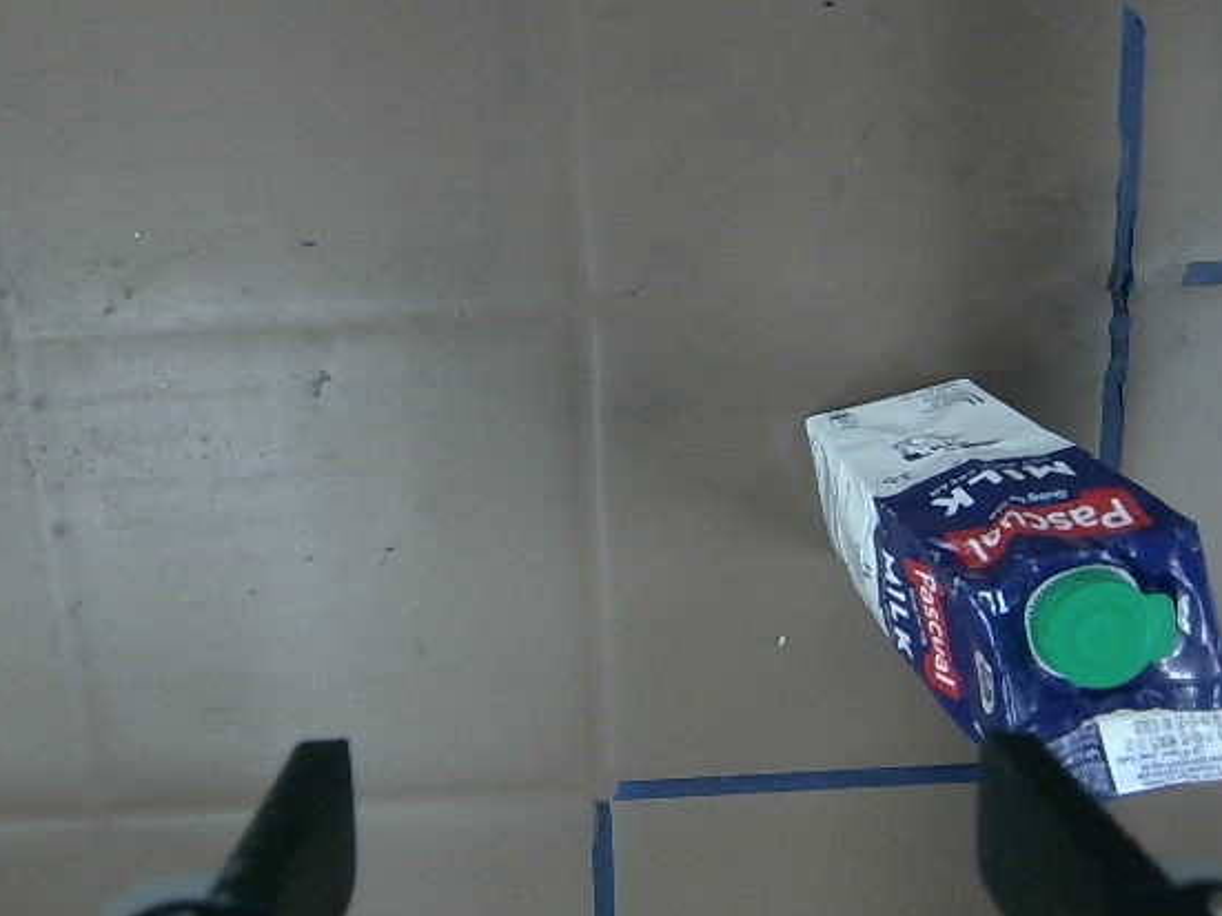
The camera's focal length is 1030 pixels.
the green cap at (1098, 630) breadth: 1.4 inches.
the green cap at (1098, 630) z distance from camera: 10.9 inches.
